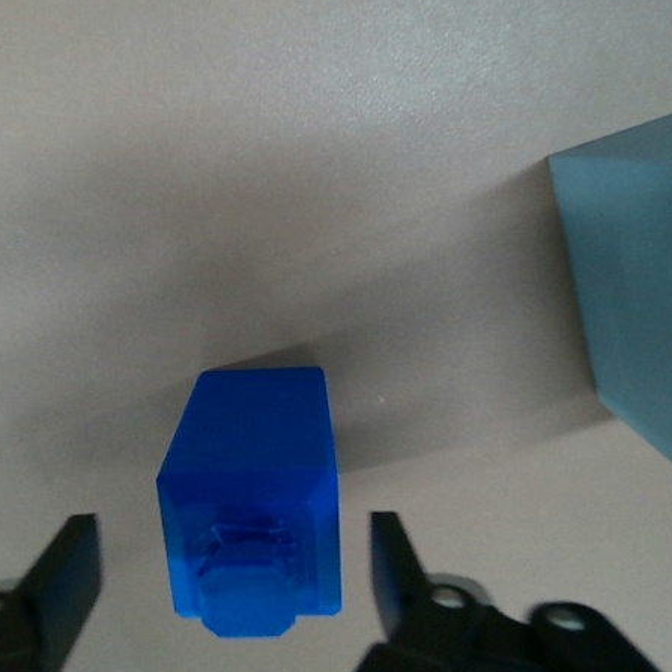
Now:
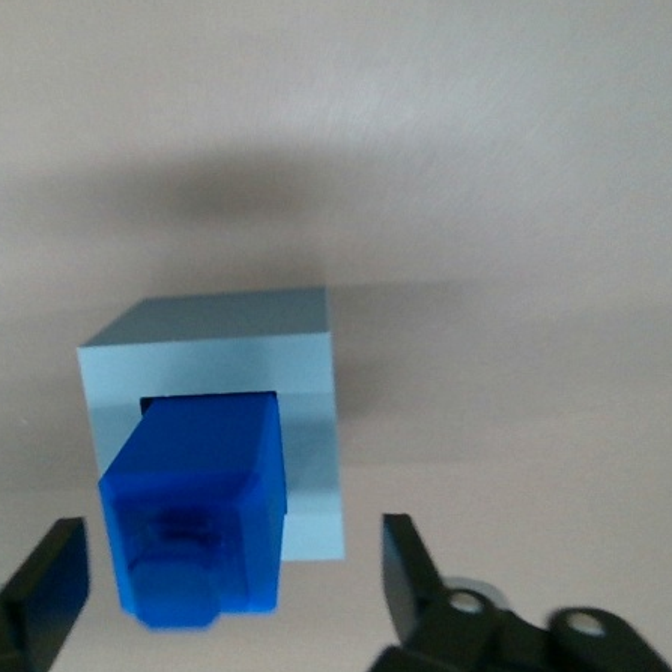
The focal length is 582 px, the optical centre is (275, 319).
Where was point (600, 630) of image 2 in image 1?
on the gripper
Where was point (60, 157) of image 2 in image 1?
out of view
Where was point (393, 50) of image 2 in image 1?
out of view
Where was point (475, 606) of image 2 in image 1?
on the gripper
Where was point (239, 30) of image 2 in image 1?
out of view
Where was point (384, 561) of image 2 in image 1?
on the gripper
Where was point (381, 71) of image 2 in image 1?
out of view
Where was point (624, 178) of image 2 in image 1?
out of view
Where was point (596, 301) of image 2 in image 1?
out of view
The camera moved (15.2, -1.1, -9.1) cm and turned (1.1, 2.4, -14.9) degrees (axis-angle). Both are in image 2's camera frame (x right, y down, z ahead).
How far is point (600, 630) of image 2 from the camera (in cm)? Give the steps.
In image 1: it moves with the camera, so can't triangulate
Depth ≈ 8.9 cm
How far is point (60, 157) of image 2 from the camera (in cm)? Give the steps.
In image 1: out of view, so can't triangulate
Depth ≈ 27.1 cm
